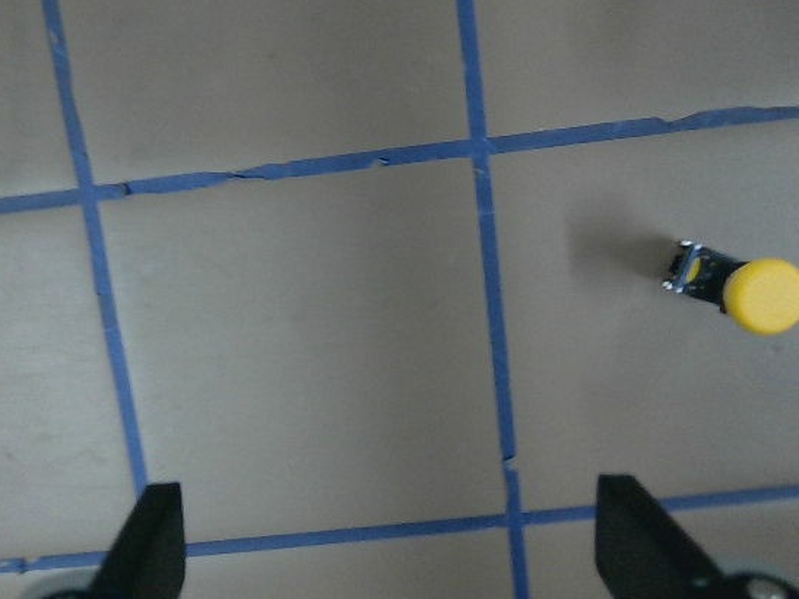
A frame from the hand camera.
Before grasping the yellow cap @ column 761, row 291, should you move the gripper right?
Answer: yes
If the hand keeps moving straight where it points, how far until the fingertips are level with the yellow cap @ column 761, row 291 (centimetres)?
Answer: 17.3 cm
